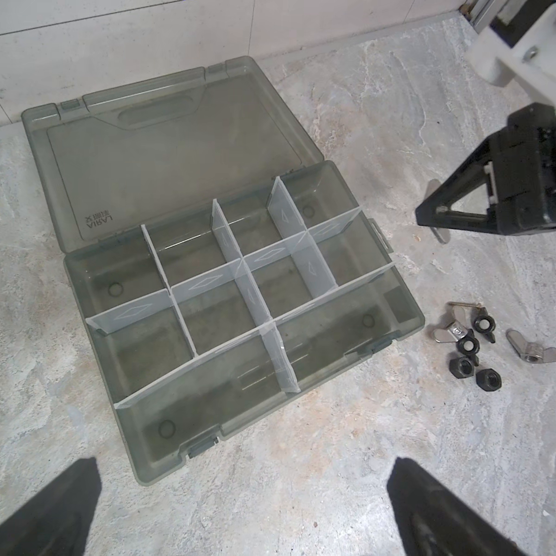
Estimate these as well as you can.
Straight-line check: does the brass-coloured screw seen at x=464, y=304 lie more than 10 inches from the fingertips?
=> yes
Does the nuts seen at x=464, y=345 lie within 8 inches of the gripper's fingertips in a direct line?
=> no
